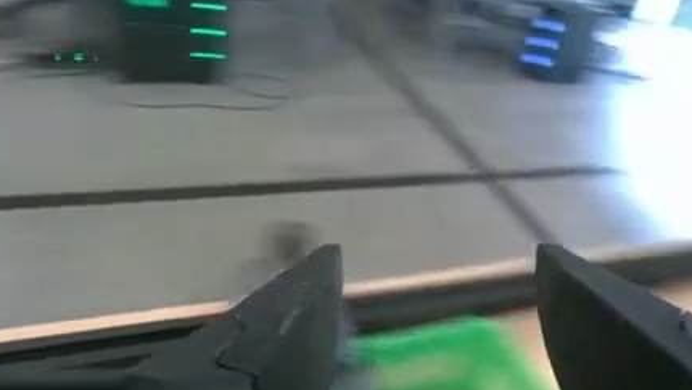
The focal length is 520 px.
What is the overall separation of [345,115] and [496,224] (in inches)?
40.33

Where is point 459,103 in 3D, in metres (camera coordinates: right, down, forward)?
(0.673, -0.537, 3.013)

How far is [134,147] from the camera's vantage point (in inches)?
82.43

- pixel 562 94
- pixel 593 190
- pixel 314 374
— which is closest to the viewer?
pixel 314 374

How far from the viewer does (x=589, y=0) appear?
3580 millimetres

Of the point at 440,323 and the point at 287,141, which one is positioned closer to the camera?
the point at 440,323

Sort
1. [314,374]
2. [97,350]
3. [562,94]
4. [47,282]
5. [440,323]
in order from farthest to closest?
[562,94], [47,282], [440,323], [97,350], [314,374]

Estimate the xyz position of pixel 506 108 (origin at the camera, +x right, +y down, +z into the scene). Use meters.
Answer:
(0.969, -0.520, 3.052)

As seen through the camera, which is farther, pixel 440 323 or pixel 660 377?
pixel 440 323

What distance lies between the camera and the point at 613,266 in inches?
13.81

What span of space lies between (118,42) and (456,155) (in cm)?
166.0

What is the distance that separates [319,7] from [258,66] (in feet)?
4.903

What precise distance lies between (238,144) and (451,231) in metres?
0.960

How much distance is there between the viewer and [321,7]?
4.225 m

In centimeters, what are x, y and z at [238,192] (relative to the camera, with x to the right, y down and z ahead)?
(-38.1, -1.0, 194.0)

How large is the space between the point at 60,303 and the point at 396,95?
2032mm

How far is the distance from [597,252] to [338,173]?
180.6cm

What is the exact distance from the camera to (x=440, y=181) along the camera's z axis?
220.2 cm

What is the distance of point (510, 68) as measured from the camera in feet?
12.387

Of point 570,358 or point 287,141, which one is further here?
point 287,141

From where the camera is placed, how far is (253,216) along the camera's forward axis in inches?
72.01

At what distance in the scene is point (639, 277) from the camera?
35.4 cm

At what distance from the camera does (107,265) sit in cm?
155.0
